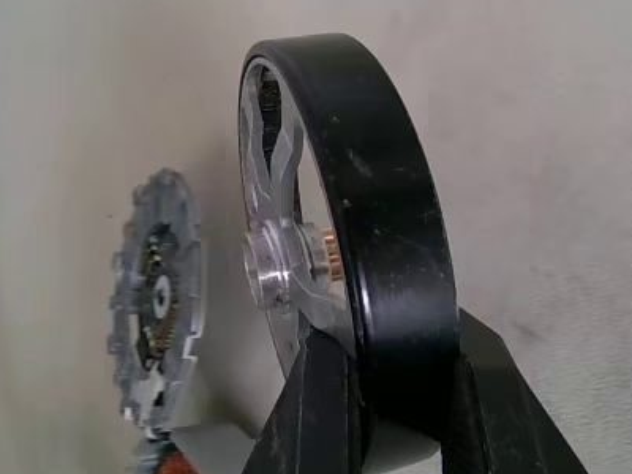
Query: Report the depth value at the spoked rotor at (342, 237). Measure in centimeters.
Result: 7cm
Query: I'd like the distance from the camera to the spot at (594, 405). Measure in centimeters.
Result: 12cm
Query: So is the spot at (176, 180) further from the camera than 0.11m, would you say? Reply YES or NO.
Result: YES
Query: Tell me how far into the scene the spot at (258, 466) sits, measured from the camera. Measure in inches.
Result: 3in
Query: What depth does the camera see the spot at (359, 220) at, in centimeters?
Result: 7cm
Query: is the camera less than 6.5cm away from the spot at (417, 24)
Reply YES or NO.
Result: NO
